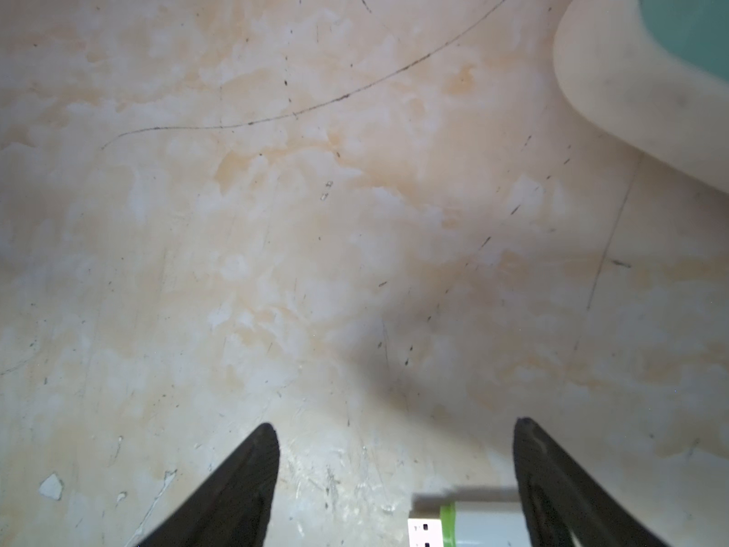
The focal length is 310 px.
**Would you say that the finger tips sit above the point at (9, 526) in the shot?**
Yes.

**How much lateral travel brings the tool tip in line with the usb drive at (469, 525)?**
I need to move sideways to line up with the usb drive at (469, 525), and the move is 0.027 m to the right.

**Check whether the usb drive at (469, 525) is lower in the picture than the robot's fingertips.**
Yes.

